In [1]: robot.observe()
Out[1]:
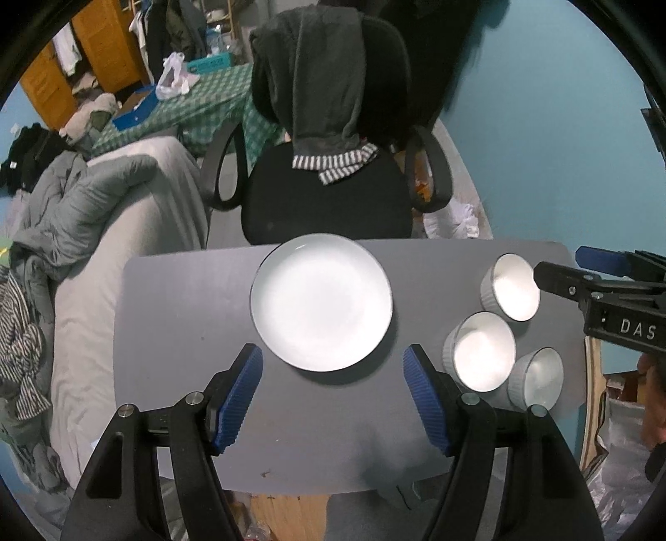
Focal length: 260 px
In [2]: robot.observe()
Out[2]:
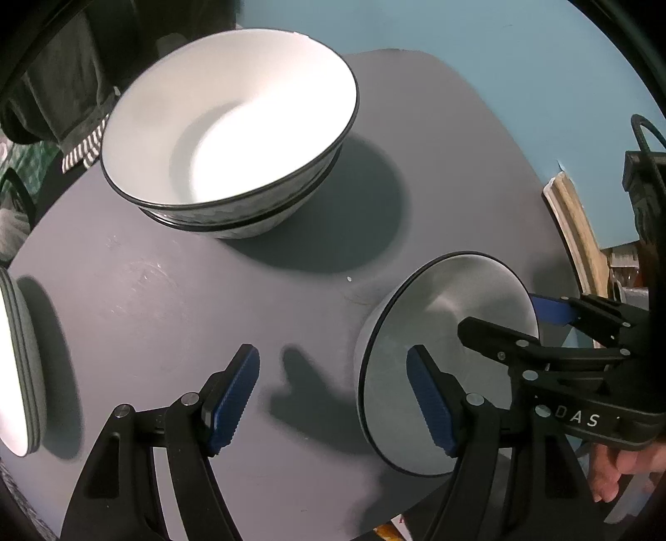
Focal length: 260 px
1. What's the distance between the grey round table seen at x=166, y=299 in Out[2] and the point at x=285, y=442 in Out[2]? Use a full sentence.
The straight-line distance between the grey round table seen at x=166, y=299 in Out[2] and the point at x=285, y=442 in Out[2] is 5 inches.
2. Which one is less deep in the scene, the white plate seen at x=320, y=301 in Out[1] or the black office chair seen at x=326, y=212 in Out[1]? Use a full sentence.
Measured from the camera, the closer of the white plate seen at x=320, y=301 in Out[1] and the black office chair seen at x=326, y=212 in Out[1] is the white plate.
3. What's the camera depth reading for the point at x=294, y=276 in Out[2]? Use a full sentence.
The camera is separated from the point at x=294, y=276 in Out[2] by 6 inches.
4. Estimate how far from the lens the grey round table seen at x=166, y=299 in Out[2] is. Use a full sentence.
The estimated depth of the grey round table seen at x=166, y=299 in Out[2] from the camera is 5 inches.
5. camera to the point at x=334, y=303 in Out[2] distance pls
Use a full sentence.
Judging by eye, the point at x=334, y=303 in Out[2] is 6 inches from the camera.
